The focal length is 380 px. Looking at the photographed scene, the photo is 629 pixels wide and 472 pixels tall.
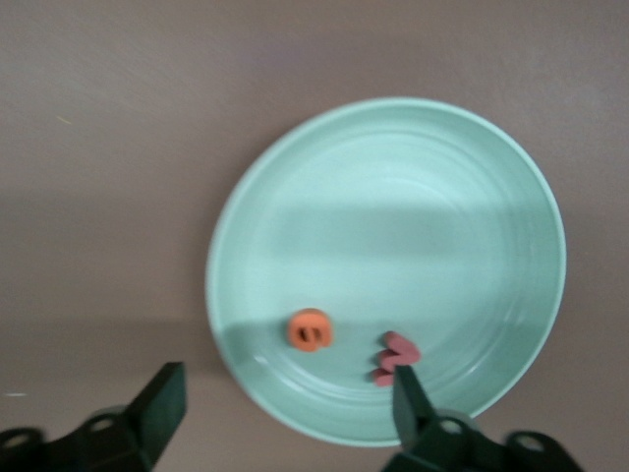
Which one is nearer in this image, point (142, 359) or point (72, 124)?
point (72, 124)

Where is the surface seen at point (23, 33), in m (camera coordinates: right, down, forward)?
(-0.144, -0.100, 0.185)

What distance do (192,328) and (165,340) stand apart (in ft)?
0.057

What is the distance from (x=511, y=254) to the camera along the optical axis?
0.730ft

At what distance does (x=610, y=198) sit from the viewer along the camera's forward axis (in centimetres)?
23.5

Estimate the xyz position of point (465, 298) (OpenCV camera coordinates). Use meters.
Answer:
(0.091, 0.037, 0.232)

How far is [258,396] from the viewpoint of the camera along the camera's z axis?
214 millimetres

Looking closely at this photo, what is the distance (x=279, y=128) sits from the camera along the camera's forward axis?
0.678 ft

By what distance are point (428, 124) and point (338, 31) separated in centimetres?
6.8

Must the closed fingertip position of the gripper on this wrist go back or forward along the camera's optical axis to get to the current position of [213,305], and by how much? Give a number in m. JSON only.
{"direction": "forward", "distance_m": 0.034}

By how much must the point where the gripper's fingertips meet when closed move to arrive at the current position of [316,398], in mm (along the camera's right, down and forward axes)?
(11, 38, 67)

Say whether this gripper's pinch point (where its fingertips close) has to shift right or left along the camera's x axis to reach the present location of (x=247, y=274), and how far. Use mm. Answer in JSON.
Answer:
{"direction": "left", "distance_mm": 28}

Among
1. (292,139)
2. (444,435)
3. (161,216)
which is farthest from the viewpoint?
(161,216)

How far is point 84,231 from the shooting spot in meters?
0.208

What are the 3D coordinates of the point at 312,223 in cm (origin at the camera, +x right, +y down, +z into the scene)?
(-0.3, -0.8, 21.2)

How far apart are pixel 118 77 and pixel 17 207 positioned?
0.089m

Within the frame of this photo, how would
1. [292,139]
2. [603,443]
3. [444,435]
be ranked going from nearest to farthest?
1. [444,435]
2. [292,139]
3. [603,443]

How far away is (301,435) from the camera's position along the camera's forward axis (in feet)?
0.816

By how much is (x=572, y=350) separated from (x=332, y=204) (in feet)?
0.639

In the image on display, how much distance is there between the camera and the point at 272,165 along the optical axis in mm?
190

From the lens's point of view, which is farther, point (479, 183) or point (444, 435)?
point (479, 183)

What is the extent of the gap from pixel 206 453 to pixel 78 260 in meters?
0.146

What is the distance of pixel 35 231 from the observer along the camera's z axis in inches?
8.07

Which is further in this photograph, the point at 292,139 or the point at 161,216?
the point at 161,216

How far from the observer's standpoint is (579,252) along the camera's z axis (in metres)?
0.241

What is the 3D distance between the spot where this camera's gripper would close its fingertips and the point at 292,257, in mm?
71

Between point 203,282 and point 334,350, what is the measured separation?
0.288 ft
